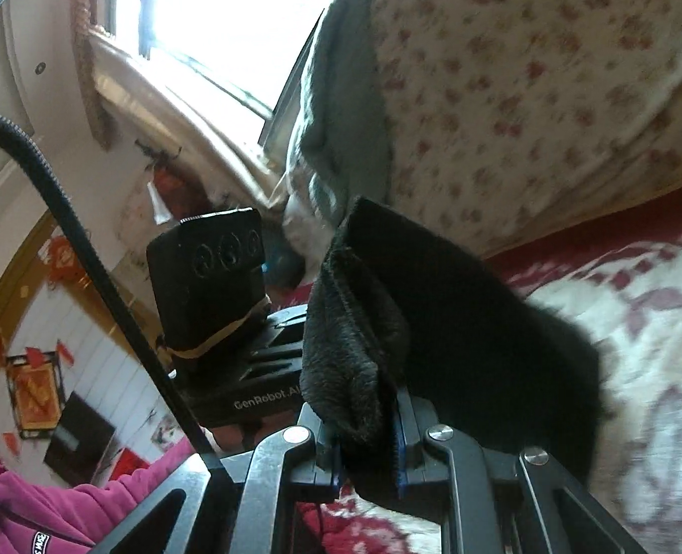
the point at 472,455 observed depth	2.4 in
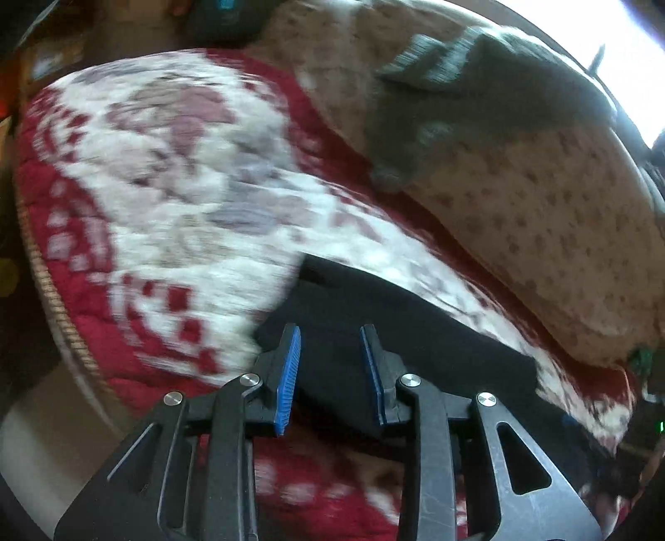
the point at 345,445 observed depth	5.8 in
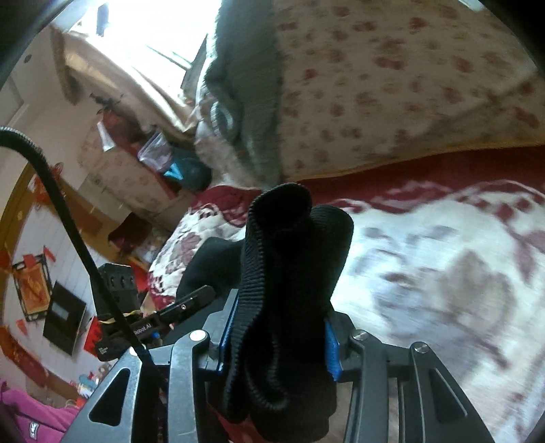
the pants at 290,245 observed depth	4.0 in
